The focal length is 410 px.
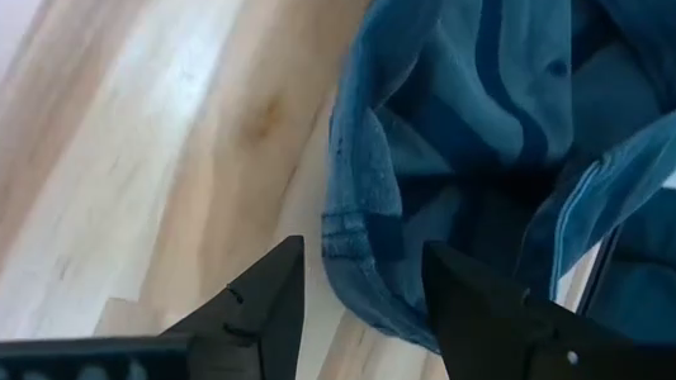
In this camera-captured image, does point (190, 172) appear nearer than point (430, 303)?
No

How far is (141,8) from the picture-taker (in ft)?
0.366

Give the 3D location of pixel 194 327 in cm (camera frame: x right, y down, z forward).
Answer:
(-2.1, 2.0, 6.1)

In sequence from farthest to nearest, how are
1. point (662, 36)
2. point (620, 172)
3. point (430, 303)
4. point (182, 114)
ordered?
point (662, 36) > point (620, 172) > point (182, 114) > point (430, 303)

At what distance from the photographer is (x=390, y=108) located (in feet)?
0.482

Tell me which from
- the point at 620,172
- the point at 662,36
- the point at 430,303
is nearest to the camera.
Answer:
the point at 430,303

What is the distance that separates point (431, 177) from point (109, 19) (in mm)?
114

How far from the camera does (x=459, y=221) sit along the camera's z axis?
6.23 inches

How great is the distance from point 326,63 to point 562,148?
0.102 metres

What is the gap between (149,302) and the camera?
5.00 inches

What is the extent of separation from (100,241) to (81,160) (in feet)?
0.078

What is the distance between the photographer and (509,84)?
176mm

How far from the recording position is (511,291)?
0.076 metres

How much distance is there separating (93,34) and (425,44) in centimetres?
10.5

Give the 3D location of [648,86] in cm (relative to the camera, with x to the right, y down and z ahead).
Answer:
(14.1, -4.7, 18.6)

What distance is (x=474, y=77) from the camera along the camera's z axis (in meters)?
0.163

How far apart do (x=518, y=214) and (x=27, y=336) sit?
169mm

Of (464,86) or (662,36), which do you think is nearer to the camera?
(464,86)

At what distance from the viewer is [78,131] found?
0.358 ft

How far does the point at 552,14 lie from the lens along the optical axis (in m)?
0.186

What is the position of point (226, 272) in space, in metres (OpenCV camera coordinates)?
(-0.038, 0.028, 0.139)

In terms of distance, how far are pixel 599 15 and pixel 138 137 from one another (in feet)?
0.680
